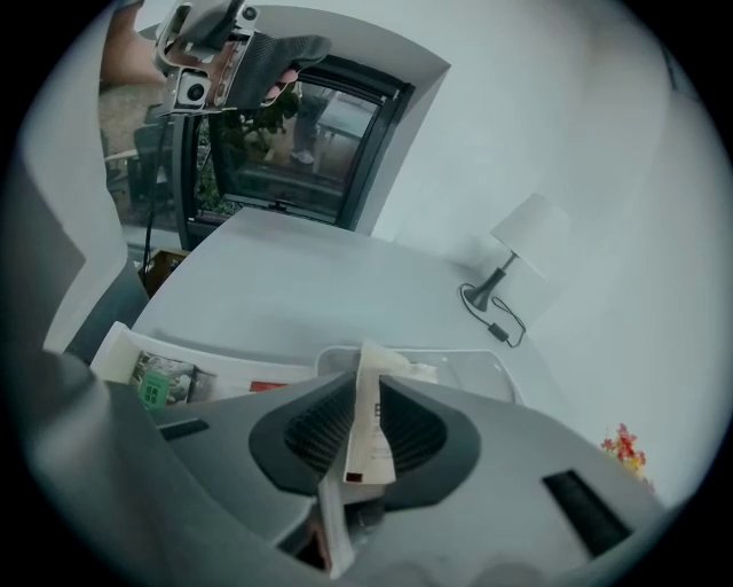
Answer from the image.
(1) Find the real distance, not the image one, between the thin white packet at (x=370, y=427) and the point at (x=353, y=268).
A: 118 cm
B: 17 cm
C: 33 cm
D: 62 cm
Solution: C
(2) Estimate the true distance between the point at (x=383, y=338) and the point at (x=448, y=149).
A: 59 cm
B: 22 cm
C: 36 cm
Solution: A
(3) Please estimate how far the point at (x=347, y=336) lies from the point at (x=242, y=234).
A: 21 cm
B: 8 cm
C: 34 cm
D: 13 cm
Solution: C
